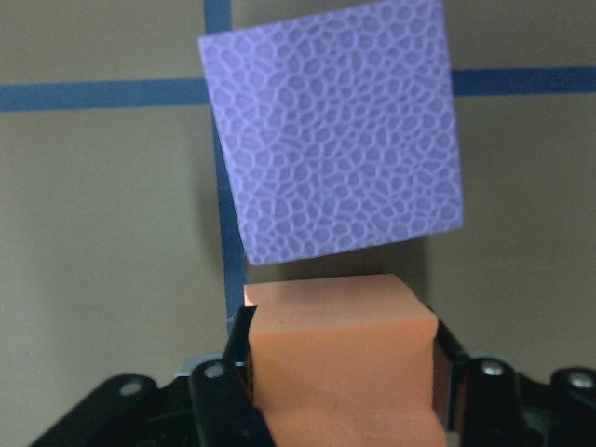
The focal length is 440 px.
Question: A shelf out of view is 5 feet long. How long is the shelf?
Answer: 5 feet

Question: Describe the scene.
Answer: A black gripper holds a smooth orange block at the bottom of the view. Just beyond it, a purple block with a pebbled, cell-like pattern rests on a dull beige surface. Dark blue lines cross on that surface, partly hidden by the blocks.

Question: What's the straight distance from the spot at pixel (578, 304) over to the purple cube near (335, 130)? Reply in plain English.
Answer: That's roughly 6.1 in.

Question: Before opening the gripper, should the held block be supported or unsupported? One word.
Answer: Supported

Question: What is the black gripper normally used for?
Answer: Grasping and moving objects

